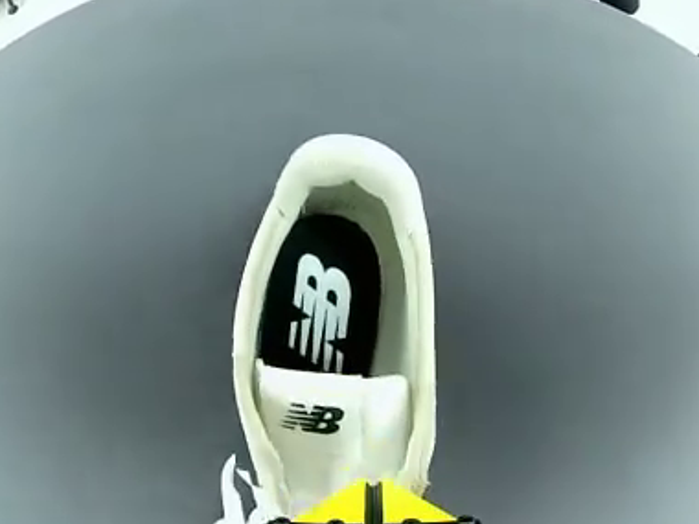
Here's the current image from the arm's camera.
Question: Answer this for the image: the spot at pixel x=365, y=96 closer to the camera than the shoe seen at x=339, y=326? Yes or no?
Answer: no

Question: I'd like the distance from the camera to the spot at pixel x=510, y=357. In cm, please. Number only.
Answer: 22.4

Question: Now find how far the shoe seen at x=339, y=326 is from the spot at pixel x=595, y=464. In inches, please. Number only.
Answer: 8.4

